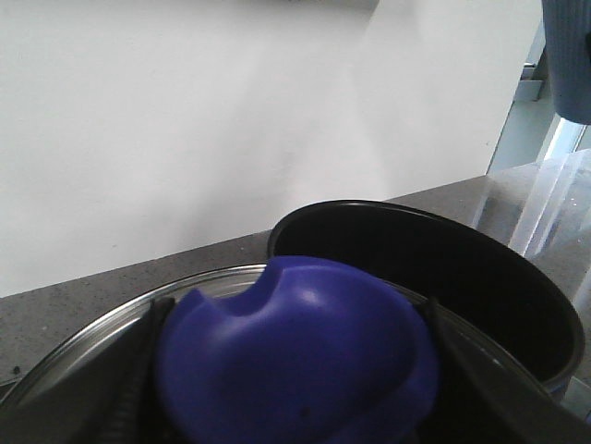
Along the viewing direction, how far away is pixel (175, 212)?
Approx. 454 mm
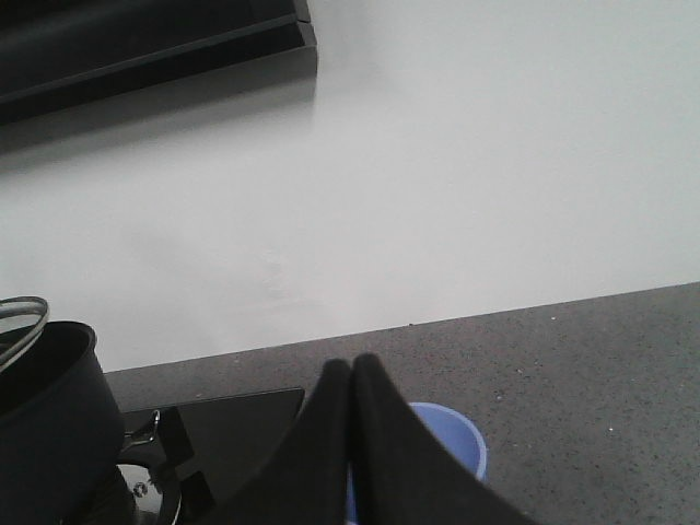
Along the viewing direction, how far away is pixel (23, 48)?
Approx. 454 mm
